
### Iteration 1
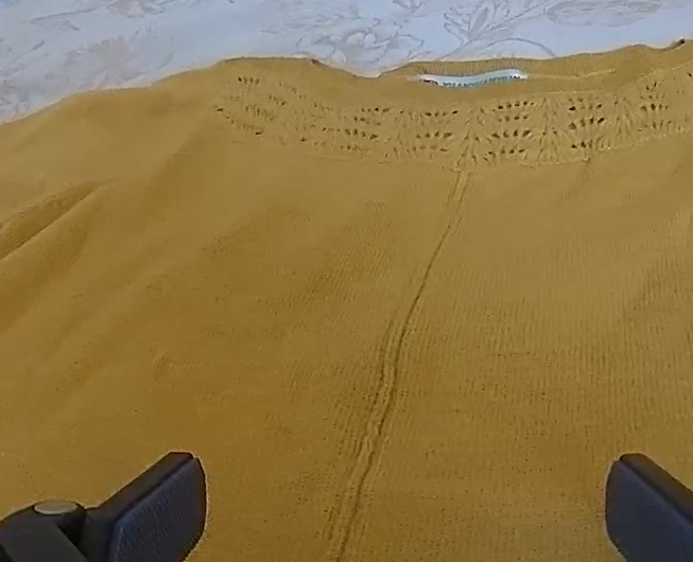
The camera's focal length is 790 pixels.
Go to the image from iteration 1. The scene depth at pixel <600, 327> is 213 mm.
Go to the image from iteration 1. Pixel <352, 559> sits 167 mm from the camera.

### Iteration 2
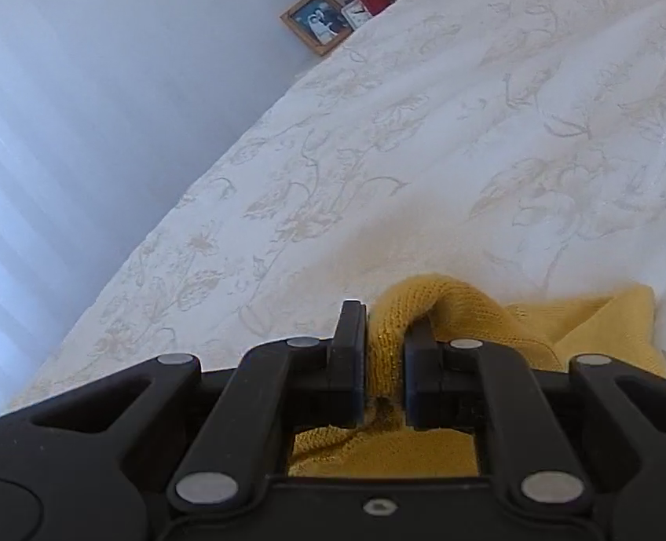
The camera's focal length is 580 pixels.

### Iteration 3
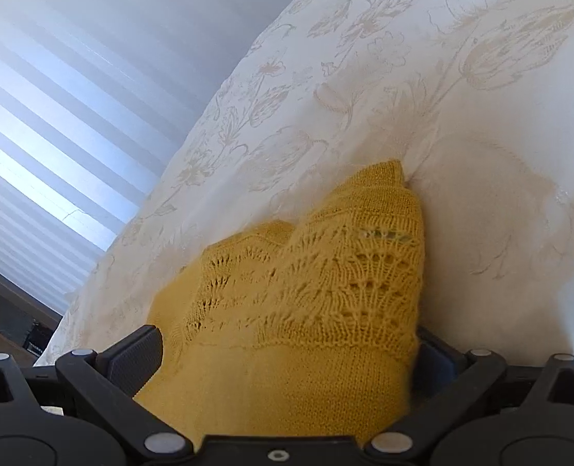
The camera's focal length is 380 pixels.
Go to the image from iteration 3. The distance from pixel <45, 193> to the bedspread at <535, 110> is 1416 mm.
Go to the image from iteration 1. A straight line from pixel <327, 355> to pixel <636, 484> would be 125 mm long.
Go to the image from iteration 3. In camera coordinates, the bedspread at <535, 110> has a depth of 116 mm.
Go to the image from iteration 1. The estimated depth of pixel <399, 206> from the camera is 290 mm.
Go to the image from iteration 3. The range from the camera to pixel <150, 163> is 1257 mm.
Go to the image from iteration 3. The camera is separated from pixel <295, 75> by 367 mm.
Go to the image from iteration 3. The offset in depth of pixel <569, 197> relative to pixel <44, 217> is -1129 mm.
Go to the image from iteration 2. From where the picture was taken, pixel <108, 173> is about 1434 mm away.
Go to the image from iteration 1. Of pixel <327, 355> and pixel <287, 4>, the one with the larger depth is pixel <287, 4>.
